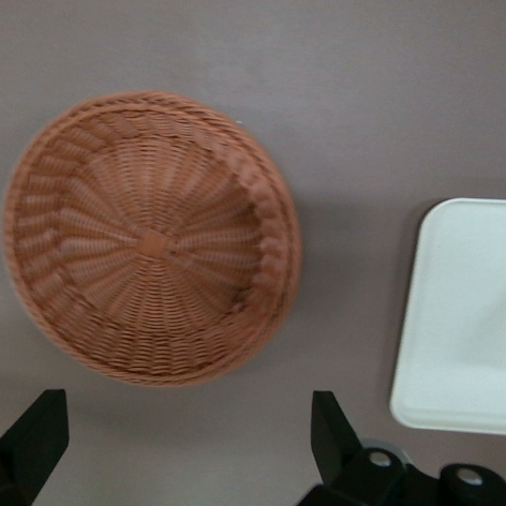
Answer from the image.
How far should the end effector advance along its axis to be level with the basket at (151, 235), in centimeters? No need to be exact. 28
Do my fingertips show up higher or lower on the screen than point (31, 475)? higher
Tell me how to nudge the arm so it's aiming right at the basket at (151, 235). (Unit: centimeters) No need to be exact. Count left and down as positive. (+6, -3)
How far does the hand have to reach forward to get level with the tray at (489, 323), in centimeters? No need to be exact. 27
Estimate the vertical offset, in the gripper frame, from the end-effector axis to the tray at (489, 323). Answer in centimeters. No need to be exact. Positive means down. +6
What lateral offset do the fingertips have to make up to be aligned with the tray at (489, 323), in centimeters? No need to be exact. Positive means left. -30
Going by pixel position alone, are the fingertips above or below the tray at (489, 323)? below
